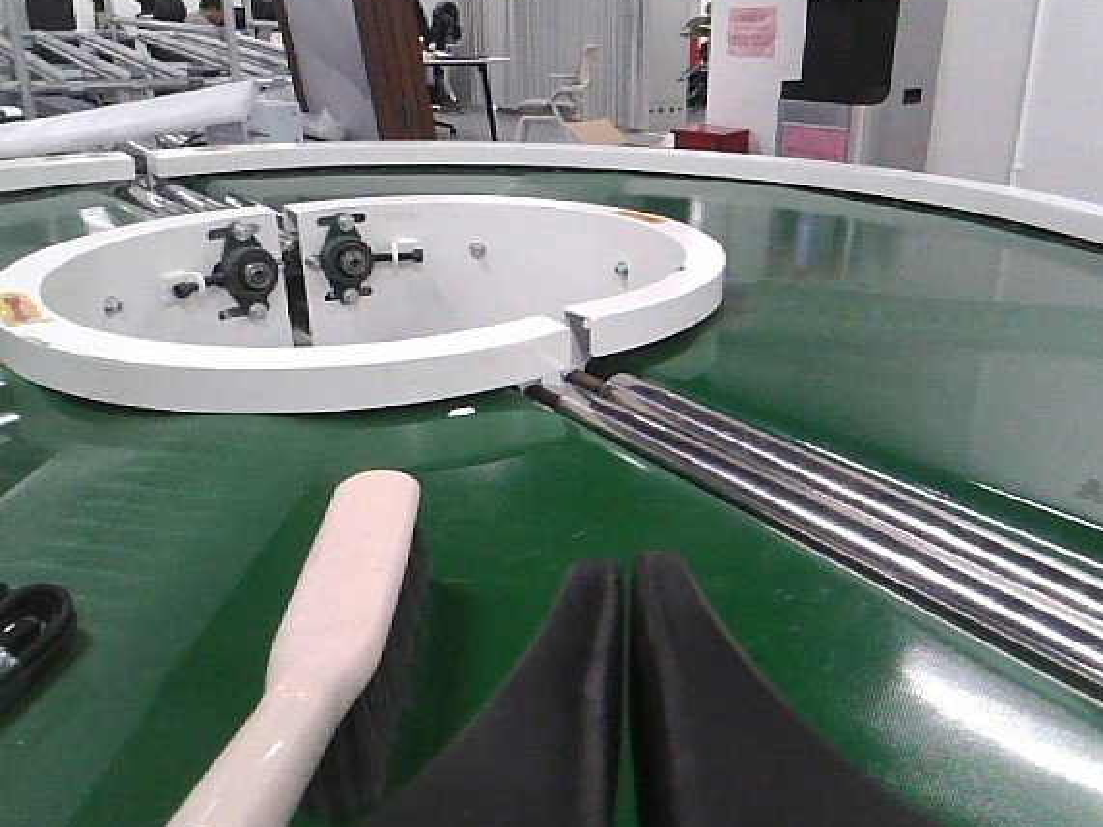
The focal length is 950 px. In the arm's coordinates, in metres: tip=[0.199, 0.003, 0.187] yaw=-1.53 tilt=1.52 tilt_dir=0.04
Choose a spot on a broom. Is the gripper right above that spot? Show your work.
Broom: at (340, 652)
Where the gripper would land: below the picture
Offset right in the picture ≈ -0.084 m
Offset up in the picture ≈ 0.148 m
Picture right, in the arm's axes = (cos(yaw), sin(yaw)) = (cos(-1.53), sin(-1.53)) = (0.041, -0.999)
Picture up, in the arm's axes = (-sin(yaw), cos(yaw)) = (0.999, 0.041)
Move = offset right × picture right + offset up × picture up = -0.084 × (0.041, -0.999) + 0.148 × (0.999, 0.041) = (0.144, 0.090) m
Target = tip + move = (0.199, 0.003) + (0.144, 0.090) = (0.343, 0.093) m
Length of the move = √(0.144² + 0.090²) = 0.170 m
Lined up (within 0.02 m)? 0.170 ≥ 0.02, so no
